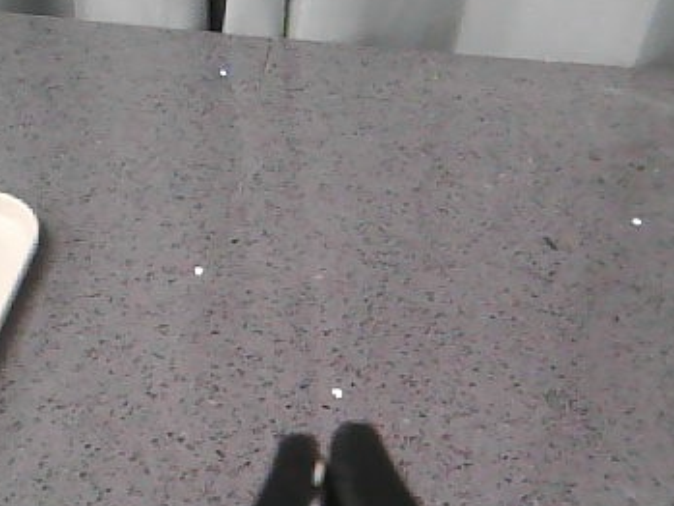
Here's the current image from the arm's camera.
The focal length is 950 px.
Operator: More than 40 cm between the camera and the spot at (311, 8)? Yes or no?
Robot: Yes
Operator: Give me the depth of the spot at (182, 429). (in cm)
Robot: About 39.0 cm
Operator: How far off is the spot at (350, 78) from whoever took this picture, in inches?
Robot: About 23.8 in
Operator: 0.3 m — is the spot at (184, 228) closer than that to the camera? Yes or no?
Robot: No
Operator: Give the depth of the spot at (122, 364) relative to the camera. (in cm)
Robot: About 41.4 cm
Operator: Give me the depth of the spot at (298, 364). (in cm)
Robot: About 42.1 cm
